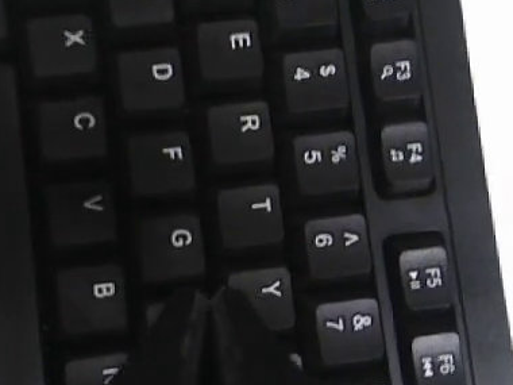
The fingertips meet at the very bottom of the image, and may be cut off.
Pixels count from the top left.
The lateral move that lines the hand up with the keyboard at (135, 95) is 1.5 centimetres left.
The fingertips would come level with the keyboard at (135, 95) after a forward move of 4.9 centimetres.
